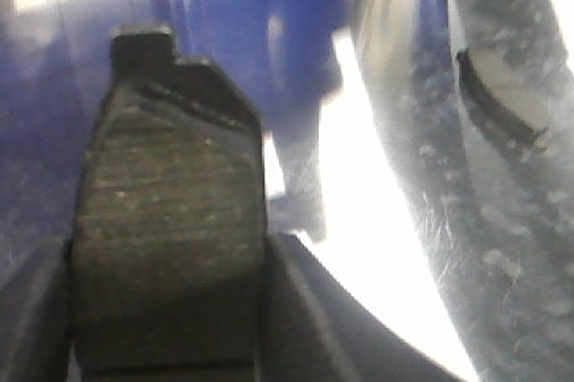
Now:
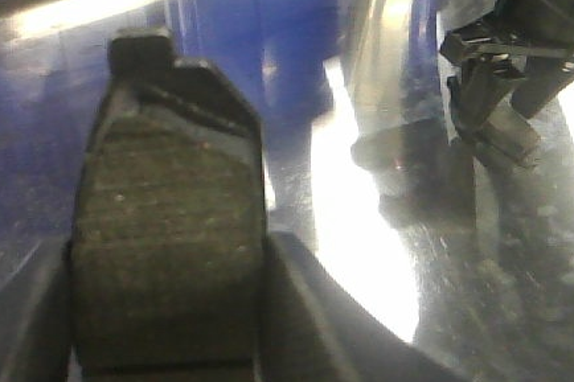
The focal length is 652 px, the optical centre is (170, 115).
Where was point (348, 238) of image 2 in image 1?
[352, 227]
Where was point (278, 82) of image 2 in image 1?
[284, 54]
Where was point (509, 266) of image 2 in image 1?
[516, 256]
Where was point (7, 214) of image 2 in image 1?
[2, 203]
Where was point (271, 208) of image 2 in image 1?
[276, 197]
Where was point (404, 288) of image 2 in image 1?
[408, 281]
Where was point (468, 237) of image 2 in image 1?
[474, 225]
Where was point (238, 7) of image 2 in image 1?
out of view
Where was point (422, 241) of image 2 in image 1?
[428, 229]
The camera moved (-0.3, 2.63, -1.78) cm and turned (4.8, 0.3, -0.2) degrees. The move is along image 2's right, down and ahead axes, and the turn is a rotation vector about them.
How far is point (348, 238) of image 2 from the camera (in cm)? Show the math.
Same point in image 1: (352, 227)
Lens distortion: small
Corrected for the turn = (352, 227) rotated by (-4.8, -0.3, 0.2) degrees = (351, 285)
Disparity in y = 285 - 238 = 47 px
Pixels from centre = 285 - 115 = 170 px
Depth = (focal length * move down - pixels from centre * move ahead) / disparity = (652 * 2.63 - 170 * (-1.78)) / 47 = (1714.76 - (-302.6)) / 47 = 2017.36 / 47 = 42.9 cm
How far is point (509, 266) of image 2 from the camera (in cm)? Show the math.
Same point in image 1: (516, 256)
Lens distortion: small
Corrected for the turn = (516, 256) rotated by (-4.8, -0.3, 0.2) degrees = (519, 315)
Disparity in y = 315 - 266 = 49 px
Pixels from centre = 315 - 115 = 200 px
Depth = (focal length * move down - pixels from centre * move ahead) / disparity = (652 * 2.63 - 200 * (-1.78)) / 49 = (1714.76 - (-356)) / 49 = 2070.76 / 49 = 42.3 cm
